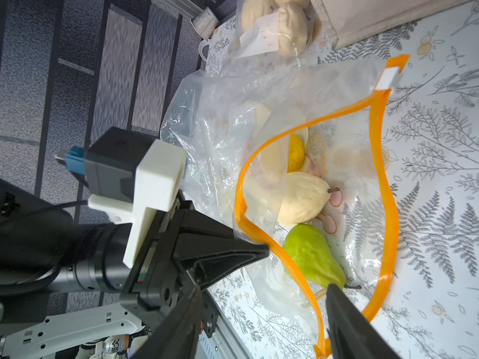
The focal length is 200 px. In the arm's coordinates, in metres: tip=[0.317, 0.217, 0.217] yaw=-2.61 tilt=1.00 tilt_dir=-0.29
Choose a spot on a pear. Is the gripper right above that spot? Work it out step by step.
Pear: pixel (312, 258)
Going straight down, the gripper lands at: (391, 255)
Gap right in the picture: about -0.076 m
Gap up in the picture: about -0.007 m
Picture right, in the arm's axes = (cos(yaw), sin(yaw)) = (cos(-2.61), sin(-2.61)) = (-0.862, -0.507)
Picture up, in the arm's axes = (-sin(yaw), cos(yaw)) = (0.507, -0.862)
Move = gap right * picture right + gap up * picture up = -0.076 * (-0.862, -0.507) + (-0.007) * (0.507, -0.862) = (0.062, 0.045) m
Target = tip + move = (0.317, 0.217) + (0.062, 0.045) = (0.379, 0.262) m
Length of the move = sqrt(0.062^2 + 0.045^2) = 0.077 m
Lined up (within 0.02 m)? 0.077 >= 0.02, so no
